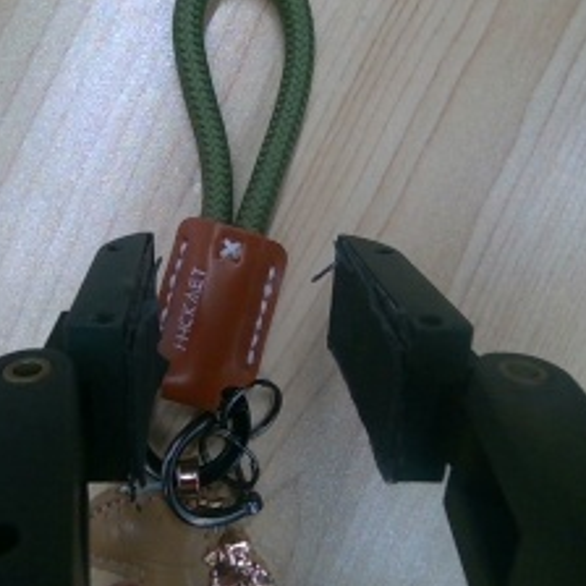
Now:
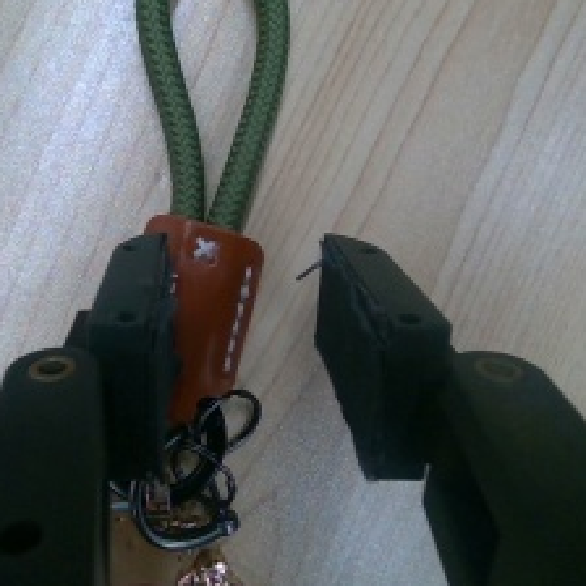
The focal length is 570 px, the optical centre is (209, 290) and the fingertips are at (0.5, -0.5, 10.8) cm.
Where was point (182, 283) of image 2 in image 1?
[208, 280]
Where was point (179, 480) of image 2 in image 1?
[205, 462]
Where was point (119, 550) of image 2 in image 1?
[147, 529]
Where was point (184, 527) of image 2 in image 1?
[211, 506]
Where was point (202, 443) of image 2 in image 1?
[228, 428]
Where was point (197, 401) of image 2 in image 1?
[221, 390]
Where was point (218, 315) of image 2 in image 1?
[242, 311]
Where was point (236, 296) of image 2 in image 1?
[260, 294]
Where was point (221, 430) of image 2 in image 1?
[245, 417]
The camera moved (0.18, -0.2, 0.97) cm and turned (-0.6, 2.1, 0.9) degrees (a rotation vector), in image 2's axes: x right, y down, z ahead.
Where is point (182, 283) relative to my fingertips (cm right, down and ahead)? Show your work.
Match in image 1: (208, 280)
Lens distortion: small
Without the rotation = (208, 280) rotated by (0.6, -2.1, -0.9) degrees = (187, 274)
Disparity in y = 274 - 283 = -9 px, too small to triangulate
Estimated depth: about 11.2 cm
Right of the camera = (x - centre x) * depth / focal length = (182 - 209) * 11.2 / 570 = -0.5 cm
Down from the camera = (y - centre y) * depth / focal length = (283 - 290) * 11.2 / 570 = -0.1 cm
Offset = (right, down, depth) - fingertips = (-0.5, -0.1, 11.2) - (0.5, -0.5, 10.8) = (-1.0, 0.4, 0.4) cm
Would closing now pinch that exact spot? yes
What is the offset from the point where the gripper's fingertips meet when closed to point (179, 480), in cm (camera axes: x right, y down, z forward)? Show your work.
Match in image 1: (205, 462)
Lens distortion: small
Without the rotation = (205, 462) rotated by (0.6, -2.1, -0.9) degrees = (187, 456)
Disparity in y = 456 - 480 = -24 px
Pixels from centre = 456 - 290 = 166 px
Depth = (focal length * move down - pixels from centre * move ahead) / disparity = (570 * (-0.2) - 166 * 0.97) / (-24) = (-114 - 161.02) / (-24) = -275.02 / (-24) = 11.5 cm
Right of the camera = (x - centre x) * depth / focal length = (179 - 209) * 11.5 / 570 = -0.6 cm
Down from the camera = (y - centre y) * depth / focal length = (480 - 290) * 11.5 / 570 = 3.8 cm
Offset = (right, down, depth) - fingertips = (-0.6, 3.8, 11.5) - (0.5, -0.5, 10.8) = (-1.1, 4.3, 0.7) cm
Would closing now pinch that exact spot? no
